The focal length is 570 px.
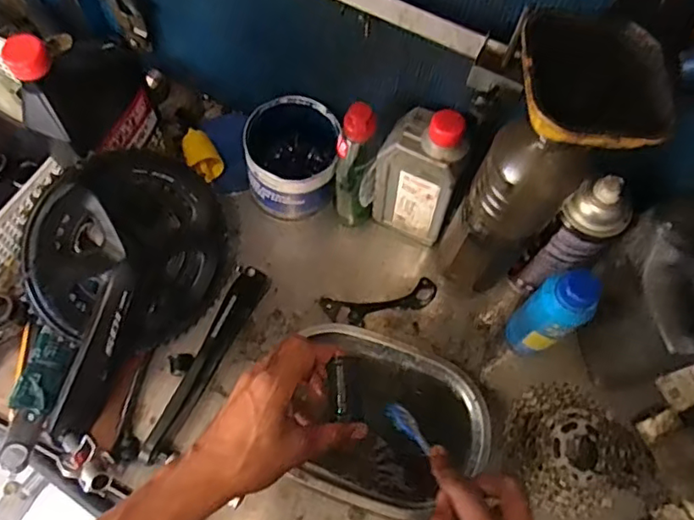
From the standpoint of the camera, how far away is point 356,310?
1.991ft

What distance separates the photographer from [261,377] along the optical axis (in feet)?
1.42

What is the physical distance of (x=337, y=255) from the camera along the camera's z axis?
642mm

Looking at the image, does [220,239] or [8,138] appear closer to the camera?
[220,239]

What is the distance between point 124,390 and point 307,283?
0.691ft

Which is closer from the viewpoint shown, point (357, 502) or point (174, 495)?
point (174, 495)

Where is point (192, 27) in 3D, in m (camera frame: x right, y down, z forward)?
(-0.170, -0.257, 0.627)

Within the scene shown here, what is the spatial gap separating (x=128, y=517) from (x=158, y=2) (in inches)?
19.96

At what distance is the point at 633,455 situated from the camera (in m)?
0.55

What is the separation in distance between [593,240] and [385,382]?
0.778 ft

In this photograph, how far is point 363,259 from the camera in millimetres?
638

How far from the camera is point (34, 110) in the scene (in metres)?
0.46

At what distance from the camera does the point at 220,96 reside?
71.0cm

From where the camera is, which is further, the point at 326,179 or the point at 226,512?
the point at 326,179

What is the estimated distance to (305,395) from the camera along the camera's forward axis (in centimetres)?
49.0

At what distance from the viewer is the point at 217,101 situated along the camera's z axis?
0.70 meters

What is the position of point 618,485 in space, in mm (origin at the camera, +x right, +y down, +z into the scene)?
(253, 211, 528)

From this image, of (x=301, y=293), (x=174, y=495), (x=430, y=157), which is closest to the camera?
(x=174, y=495)

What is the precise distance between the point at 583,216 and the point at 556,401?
20.0 cm

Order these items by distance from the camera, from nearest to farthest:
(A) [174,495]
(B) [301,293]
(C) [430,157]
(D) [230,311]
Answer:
(A) [174,495]
(C) [430,157]
(D) [230,311]
(B) [301,293]

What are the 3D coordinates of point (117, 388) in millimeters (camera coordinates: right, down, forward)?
(-216, 121, 537)

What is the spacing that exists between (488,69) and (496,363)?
312 millimetres

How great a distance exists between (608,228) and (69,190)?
465 millimetres
